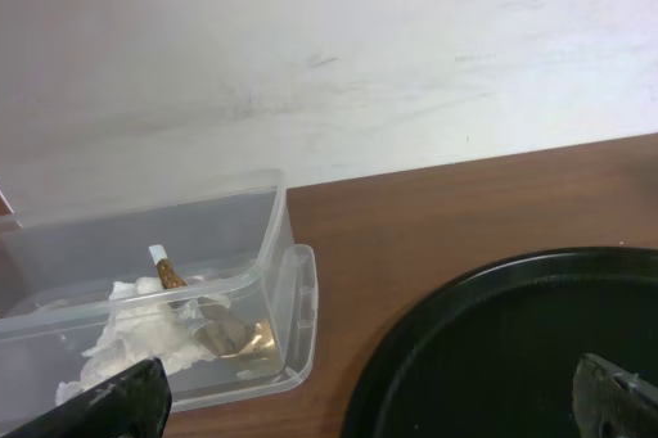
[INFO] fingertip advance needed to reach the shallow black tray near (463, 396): 13.1 centimeters
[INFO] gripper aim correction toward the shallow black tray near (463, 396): Right by 6.2 centimeters, down by 15.0 centimeters
